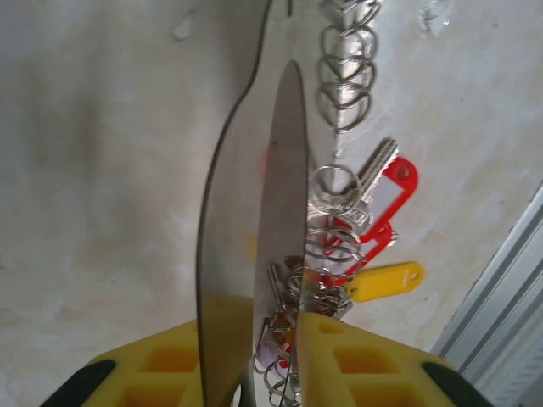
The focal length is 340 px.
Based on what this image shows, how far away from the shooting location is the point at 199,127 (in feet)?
0.442

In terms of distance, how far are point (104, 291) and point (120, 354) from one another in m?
0.112

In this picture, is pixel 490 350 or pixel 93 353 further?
pixel 490 350

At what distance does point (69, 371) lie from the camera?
190mm

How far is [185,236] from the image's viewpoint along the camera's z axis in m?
0.159

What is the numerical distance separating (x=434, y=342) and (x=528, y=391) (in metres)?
0.149

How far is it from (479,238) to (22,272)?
0.794 feet

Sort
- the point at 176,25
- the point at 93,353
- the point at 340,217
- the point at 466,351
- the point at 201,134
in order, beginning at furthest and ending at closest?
1. the point at 466,351
2. the point at 93,353
3. the point at 340,217
4. the point at 201,134
5. the point at 176,25

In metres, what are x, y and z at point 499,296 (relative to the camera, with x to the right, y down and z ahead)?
(0.160, 0.062, 0.226)

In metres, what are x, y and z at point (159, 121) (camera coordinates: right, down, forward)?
(-0.042, -0.033, 0.131)

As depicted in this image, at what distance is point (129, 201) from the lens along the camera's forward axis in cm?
14.5

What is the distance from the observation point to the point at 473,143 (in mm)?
161

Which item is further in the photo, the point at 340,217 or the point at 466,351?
the point at 466,351

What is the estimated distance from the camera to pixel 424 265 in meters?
0.197

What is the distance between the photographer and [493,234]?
0.636 ft

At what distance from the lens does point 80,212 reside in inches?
5.66

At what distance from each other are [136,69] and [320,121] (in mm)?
75
